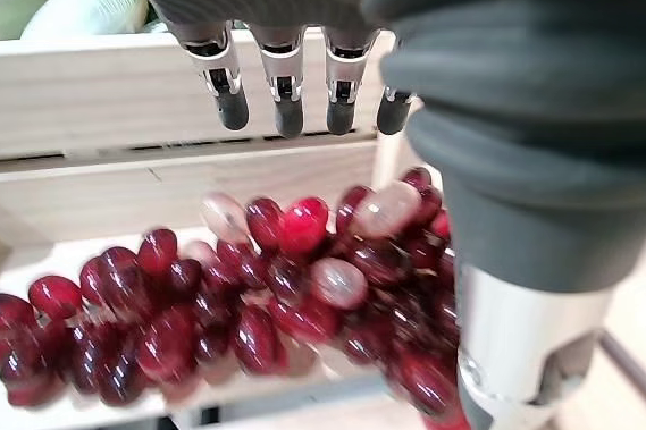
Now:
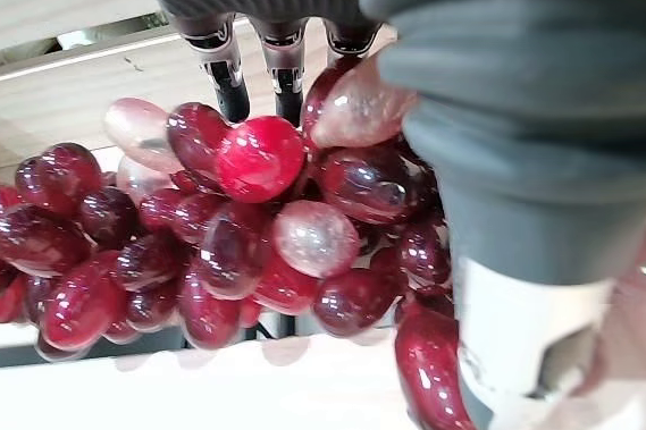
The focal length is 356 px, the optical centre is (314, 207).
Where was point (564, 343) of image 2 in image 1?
on the gripper
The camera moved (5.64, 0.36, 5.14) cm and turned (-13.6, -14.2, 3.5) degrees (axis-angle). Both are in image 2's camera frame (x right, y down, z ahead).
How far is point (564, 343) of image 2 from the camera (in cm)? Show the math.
In image 1: it moves with the camera, so can't triangulate
Estimated depth ≈ 6.1 cm
